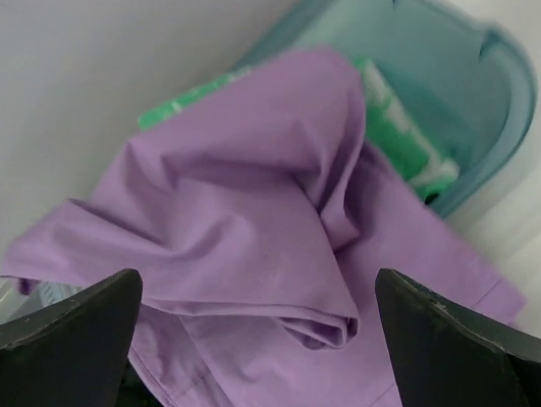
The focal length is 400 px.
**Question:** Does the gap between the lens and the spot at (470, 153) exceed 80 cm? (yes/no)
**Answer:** No

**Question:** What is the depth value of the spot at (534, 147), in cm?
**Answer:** About 33.7 cm

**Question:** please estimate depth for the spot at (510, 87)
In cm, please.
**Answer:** About 28.1 cm

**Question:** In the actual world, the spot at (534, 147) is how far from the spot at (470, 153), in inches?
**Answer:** About 2.1 in

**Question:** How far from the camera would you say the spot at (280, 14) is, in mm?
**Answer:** About 560 mm

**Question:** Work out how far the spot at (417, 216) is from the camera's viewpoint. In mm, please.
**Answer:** About 262 mm

